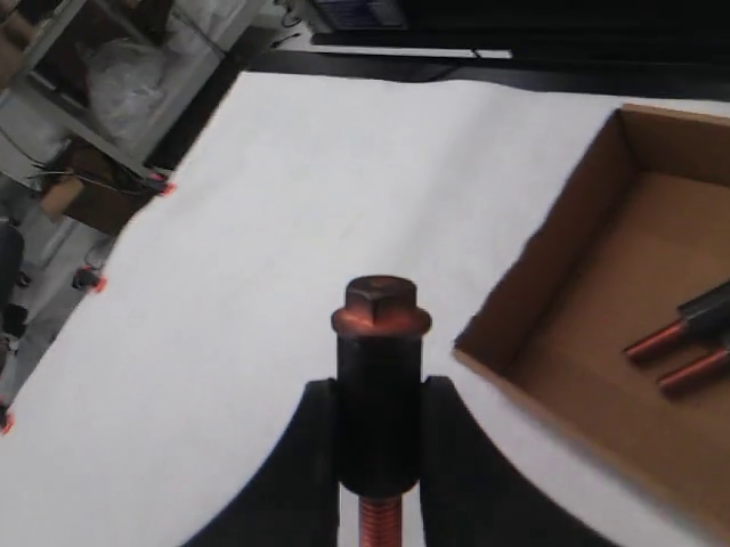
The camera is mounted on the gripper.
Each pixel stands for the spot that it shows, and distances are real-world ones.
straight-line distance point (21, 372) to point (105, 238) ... 63.5 centimetres.
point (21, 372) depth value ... 226.6 centimetres.
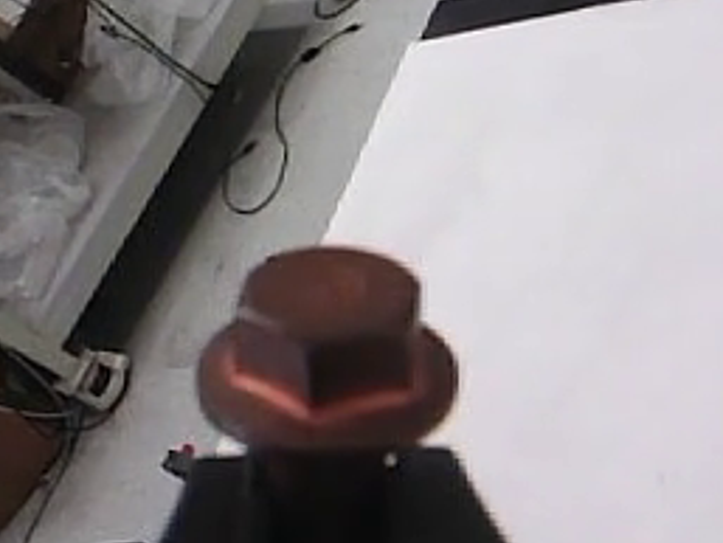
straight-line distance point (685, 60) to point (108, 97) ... 222.2 centimetres.
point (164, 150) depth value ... 259.8 centimetres.
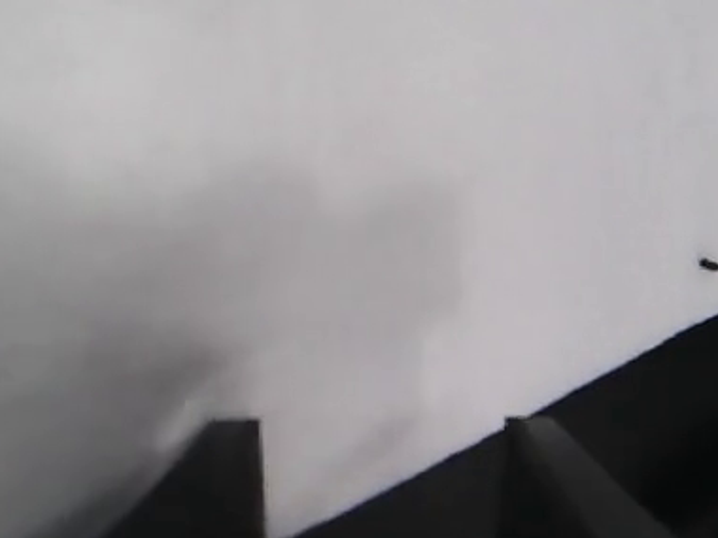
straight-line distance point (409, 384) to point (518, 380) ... 2.4 centimetres.
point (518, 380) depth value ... 14.7 centimetres.
